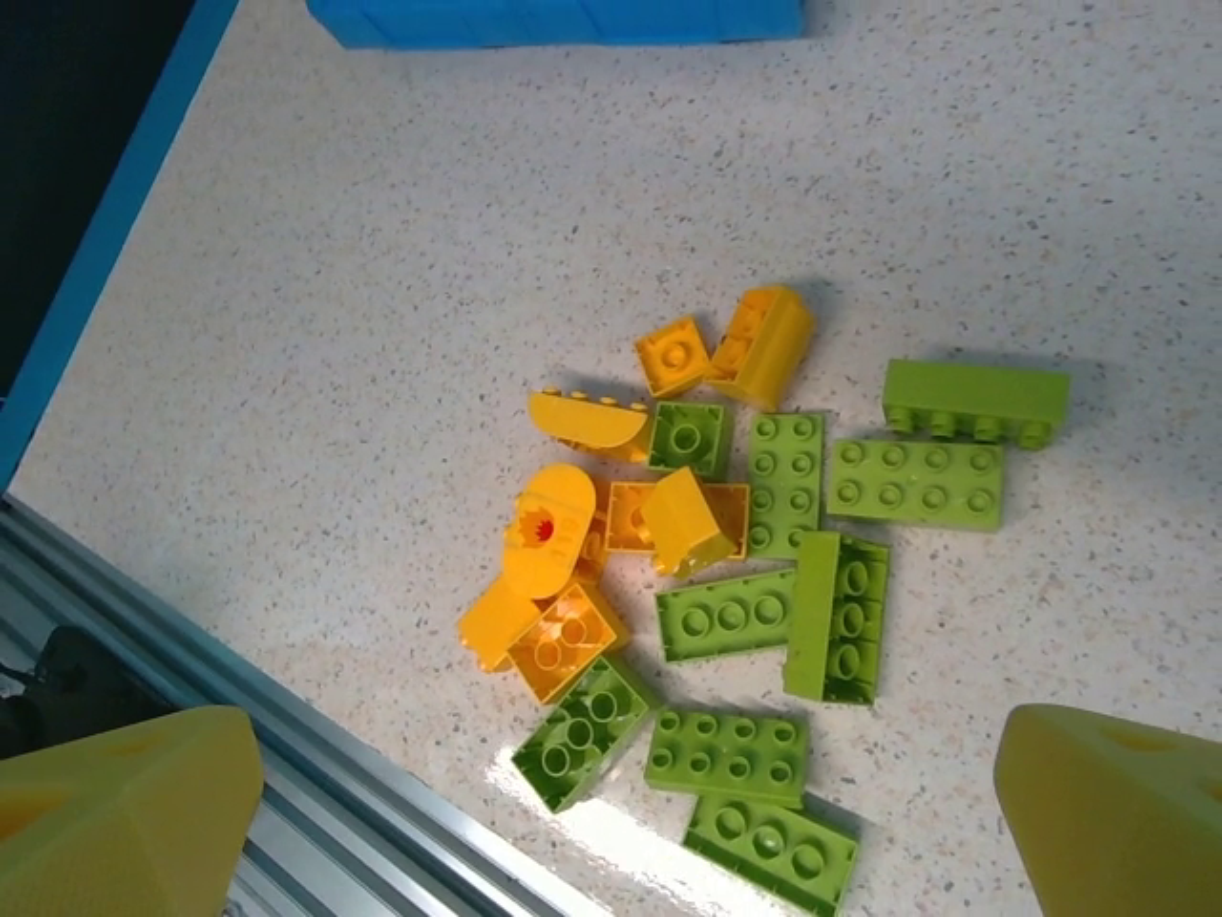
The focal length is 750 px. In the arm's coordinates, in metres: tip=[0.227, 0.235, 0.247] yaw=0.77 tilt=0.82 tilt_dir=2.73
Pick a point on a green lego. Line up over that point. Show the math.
Green lego: at (982, 402)
Going straight down, the gripper lands at: (837, 703)
Offset right in the image ≈ 0.063 m
Offset up in the image ≈ 0.107 m
Image right, in the arm's axes = (cos(yaw), sin(yaw)) = (cos(0.77), sin(0.77)) = (0.718, 0.696)
Image up, in the arm's axes = (-sin(yaw), cos(yaw)) = (-0.696, 0.718)
Move = offset right * image right + offset up * image up = 0.063 * (0.718, 0.696) + 0.107 * (-0.696, 0.718) = (-0.029, 0.121) m
Goal = tip + move = (0.227, 0.235) + (-0.029, 0.121) = (0.198, 0.356) m
Distance to move = sqrt((-0.029)^2 + 0.121^2) = 0.124 m
Lined up already (within 0.02 m)? 0.124 >= 0.02, so no
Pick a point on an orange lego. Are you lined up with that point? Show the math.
Orange lego: at (673, 354)
Going straight down, the gripper lands at: (837, 703)
Offset right in the image ≈ -0.065 m
Offset up in the image ≈ 0.160 m
Image right, in the arm's axes = (cos(yaw), sin(yaw)) = (cos(0.77), sin(0.77)) = (0.718, 0.696)
Image up, in the arm's axes = (-sin(yaw), cos(yaw)) = (-0.696, 0.718)
Move = offset right * image right + offset up * image up = -0.065 * (0.718, 0.696) + 0.160 * (-0.696, 0.718) = (-0.158, 0.070) m
Goal = tip + move = (0.227, 0.235) + (-0.158, 0.070) = (0.069, 0.305) m
Distance to move = sqrt((-0.158)^2 + 0.070^2) = 0.173 m
Lined up (within 0.02 m)? 0.173 >= 0.02, so no
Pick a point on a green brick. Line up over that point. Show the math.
Green brick: at (944, 486)
Going straight down, the gripper lands at: (837, 703)
Offset right in the image ≈ 0.047 m
Offset up in the image ≈ 0.080 m
Image right, in the arm's axes = (cos(yaw), sin(yaw)) = (cos(0.77), sin(0.77)) = (0.718, 0.696)
Image up, in the arm's axes = (-sin(yaw), cos(yaw)) = (-0.696, 0.718)
Move = offset right * image right + offset up * image up = 0.047 * (0.718, 0.696) + 0.080 * (-0.696, 0.718) = (-0.022, 0.090) m
Goal = tip + move = (0.227, 0.235) + (-0.022, 0.090) = (0.205, 0.325) m
Distance to move = sqrt((-0.022)^2 + 0.090^2) = 0.093 m
Lined up already (within 0.02 m)? 0.093 >= 0.02, so no
